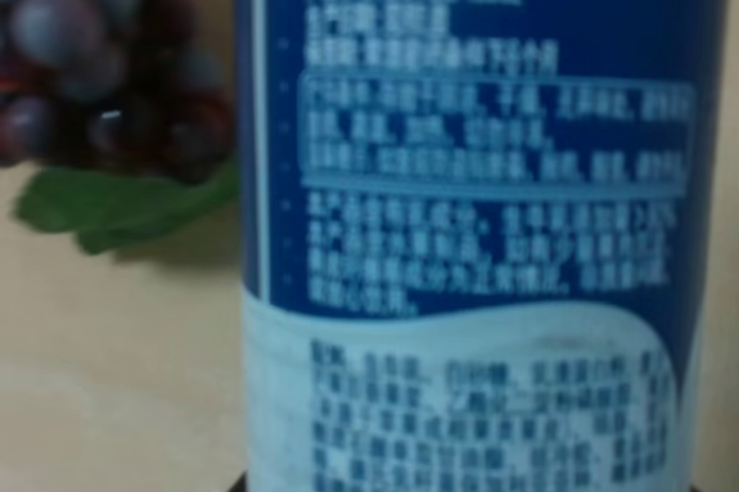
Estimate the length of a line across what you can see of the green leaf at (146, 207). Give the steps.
Actual size ≈ 6.2 cm
Edges: (14, 214), (226, 203)
Size in pixels = √((226 − 14)² + (214 − 203)²) = 212 px
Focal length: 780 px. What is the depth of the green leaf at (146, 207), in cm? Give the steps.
Depth = focal length × actual size / size in pixels = 780 × 6.2 / 212 = 22.8 cm
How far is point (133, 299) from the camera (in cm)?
26.5
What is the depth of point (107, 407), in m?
0.264
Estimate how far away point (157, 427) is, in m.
0.263
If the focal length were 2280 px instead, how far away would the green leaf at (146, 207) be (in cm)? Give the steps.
Depth = focal length × actual size / size in pixels = 2280 × 6.2 / 212 = 66.7 cm
